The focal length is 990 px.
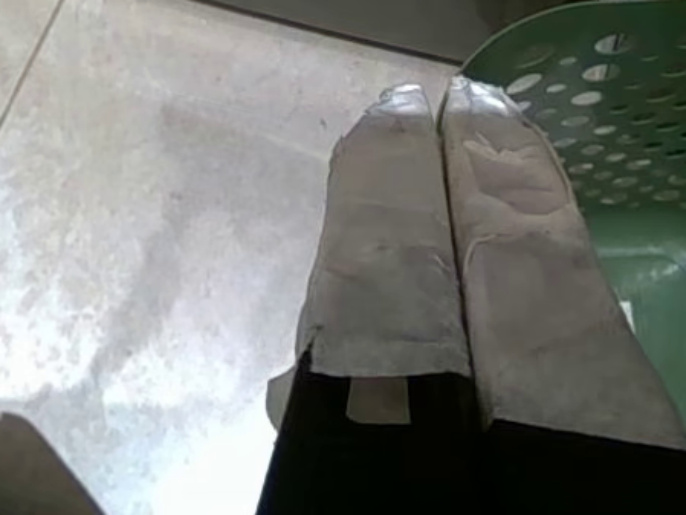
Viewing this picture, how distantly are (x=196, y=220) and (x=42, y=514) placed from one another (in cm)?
22.3

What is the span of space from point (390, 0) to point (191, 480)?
352mm

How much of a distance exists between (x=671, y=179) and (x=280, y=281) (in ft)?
0.914

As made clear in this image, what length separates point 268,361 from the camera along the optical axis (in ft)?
2.324

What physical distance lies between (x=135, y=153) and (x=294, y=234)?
0.438 feet

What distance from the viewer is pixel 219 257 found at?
72.2 cm

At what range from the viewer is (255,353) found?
709 millimetres

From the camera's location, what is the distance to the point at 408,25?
0.693m

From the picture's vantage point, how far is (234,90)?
74.8cm

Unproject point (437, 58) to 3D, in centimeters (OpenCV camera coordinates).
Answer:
(7.2, -15.1, 73.6)

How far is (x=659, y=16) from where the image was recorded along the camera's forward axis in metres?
0.438

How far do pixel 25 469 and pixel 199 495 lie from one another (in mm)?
119

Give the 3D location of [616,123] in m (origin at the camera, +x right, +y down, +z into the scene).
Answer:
(0.154, -0.076, 0.551)

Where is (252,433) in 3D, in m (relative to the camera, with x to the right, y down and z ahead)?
(-0.061, 0.118, 0.699)

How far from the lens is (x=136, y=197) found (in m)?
0.730

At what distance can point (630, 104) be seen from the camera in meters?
0.529

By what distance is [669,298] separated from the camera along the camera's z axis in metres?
0.720
